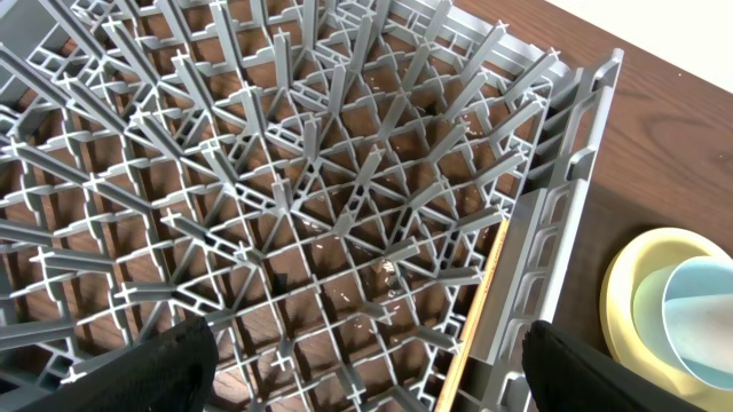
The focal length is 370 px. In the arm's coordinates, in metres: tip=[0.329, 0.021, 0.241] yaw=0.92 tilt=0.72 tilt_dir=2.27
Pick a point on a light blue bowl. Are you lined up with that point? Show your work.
Light blue bowl: pixel (685, 290)
Spot straight below the gripper: (314, 310)
Gap right in the image ≈ 0.365 m
Gap up in the image ≈ 0.023 m
Image right, in the arm's axes = (cos(yaw), sin(yaw)) = (cos(0.92), sin(0.92)) = (0.606, 0.796)
Image up, in the arm's axes = (-sin(yaw), cos(yaw)) = (-0.796, 0.606)
Move = gap right × image right + gap up × image up = 0.365 × (0.606, 0.796) + 0.023 × (-0.796, 0.606) = (0.203, 0.304) m
Target = tip + move = (0.329, 0.021) + (0.203, 0.304) = (0.532, 0.325) m
Distance to move = √(0.203² + 0.304²) = 0.366 m
Lined up (within 0.02 m)? 0.366 ≥ 0.02, so no
